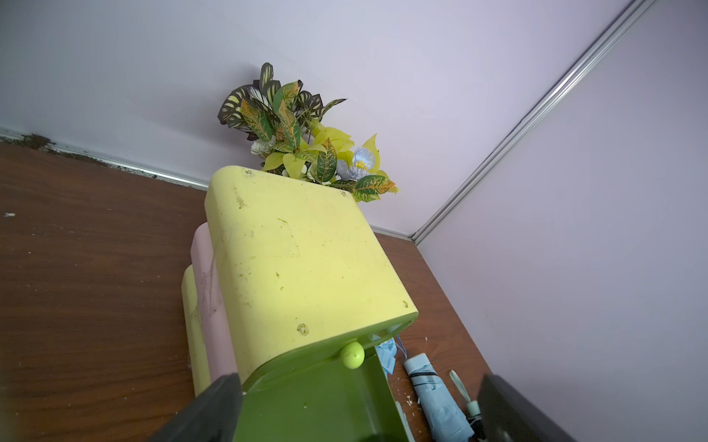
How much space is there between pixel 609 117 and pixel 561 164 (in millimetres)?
127

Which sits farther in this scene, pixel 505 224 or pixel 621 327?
pixel 505 224

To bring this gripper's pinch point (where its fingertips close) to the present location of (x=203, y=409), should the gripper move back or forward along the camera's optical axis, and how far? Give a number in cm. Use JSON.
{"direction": "back", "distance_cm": 2.1}

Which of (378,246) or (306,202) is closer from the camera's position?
(306,202)

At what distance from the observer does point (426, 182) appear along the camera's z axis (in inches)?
32.00

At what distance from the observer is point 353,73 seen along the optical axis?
500 millimetres

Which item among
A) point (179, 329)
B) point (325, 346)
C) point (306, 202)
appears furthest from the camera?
point (179, 329)

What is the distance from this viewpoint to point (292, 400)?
0.282 m

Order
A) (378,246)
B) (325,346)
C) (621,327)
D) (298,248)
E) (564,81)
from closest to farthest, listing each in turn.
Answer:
(325,346)
(298,248)
(378,246)
(621,327)
(564,81)

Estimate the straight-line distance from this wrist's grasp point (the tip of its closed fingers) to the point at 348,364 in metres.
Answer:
0.152

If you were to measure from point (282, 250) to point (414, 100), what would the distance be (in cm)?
52.8

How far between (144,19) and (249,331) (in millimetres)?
462

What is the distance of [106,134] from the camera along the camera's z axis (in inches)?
17.42

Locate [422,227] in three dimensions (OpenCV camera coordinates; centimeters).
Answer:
(26.5, -4.5, 97.1)

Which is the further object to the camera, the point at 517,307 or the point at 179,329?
the point at 517,307

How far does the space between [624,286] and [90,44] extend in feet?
3.494

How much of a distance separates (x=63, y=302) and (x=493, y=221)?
930 millimetres

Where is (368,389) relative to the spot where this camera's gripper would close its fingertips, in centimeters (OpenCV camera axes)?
(1.9, 13.6, 23.7)

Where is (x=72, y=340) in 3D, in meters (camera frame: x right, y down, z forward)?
(-0.318, 0.104, 0.278)

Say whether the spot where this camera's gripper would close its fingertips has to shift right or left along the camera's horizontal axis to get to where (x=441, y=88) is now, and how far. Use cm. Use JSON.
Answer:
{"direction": "right", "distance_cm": 20.7}

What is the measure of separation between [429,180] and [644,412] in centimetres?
69.3

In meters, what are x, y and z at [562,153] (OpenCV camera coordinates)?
(0.557, -0.218, 0.665)

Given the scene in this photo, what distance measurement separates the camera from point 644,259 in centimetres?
53.6

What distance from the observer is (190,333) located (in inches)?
12.46

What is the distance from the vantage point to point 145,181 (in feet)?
1.517

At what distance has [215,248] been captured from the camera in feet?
0.763

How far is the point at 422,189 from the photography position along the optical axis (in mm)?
828
